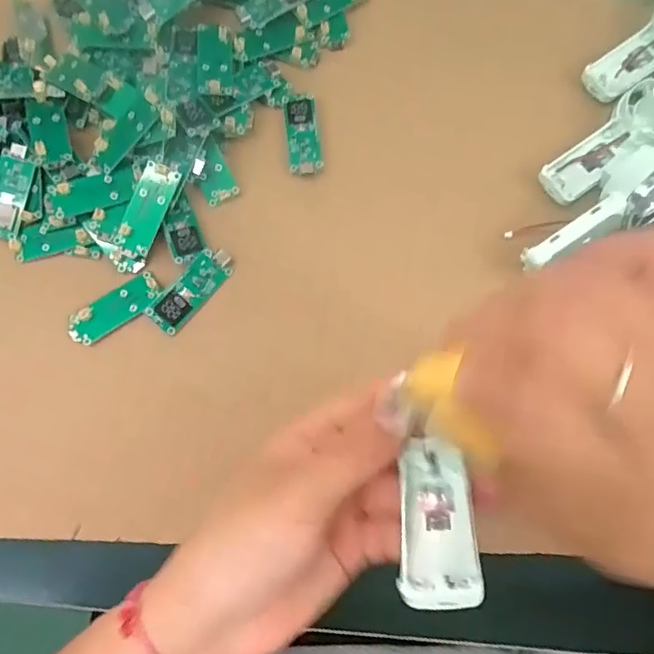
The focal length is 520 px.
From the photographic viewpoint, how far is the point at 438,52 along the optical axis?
12.38 inches

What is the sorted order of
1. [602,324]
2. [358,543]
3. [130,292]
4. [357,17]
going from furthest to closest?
[357,17]
[130,292]
[358,543]
[602,324]

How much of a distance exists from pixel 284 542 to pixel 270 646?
0.047m

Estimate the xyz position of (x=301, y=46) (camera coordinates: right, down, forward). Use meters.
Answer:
(-0.015, -0.165, 0.305)

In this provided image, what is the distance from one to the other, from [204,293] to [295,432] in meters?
0.100

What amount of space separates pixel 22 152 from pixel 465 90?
255 millimetres

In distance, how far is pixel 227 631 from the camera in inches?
7.24

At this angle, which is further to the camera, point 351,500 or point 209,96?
point 209,96

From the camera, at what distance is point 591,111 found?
0.305 metres

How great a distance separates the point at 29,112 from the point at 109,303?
11.6 cm

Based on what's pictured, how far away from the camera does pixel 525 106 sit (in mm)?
310

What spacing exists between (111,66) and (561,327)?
0.286 metres

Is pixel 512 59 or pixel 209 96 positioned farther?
pixel 512 59

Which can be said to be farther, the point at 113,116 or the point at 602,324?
the point at 113,116

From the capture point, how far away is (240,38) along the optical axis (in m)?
0.299

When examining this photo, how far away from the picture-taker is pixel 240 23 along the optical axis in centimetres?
29.8

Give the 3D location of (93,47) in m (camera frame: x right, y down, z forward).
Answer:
(-0.131, -0.157, 0.292)

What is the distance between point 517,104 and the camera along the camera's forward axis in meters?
0.311

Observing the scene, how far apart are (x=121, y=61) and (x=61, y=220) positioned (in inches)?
3.89

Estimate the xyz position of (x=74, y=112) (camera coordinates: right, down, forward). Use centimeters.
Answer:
(-14.3, -12.1, 29.3)

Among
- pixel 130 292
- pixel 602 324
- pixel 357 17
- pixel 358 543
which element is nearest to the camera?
pixel 602 324

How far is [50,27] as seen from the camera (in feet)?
1.019

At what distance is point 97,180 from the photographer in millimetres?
273
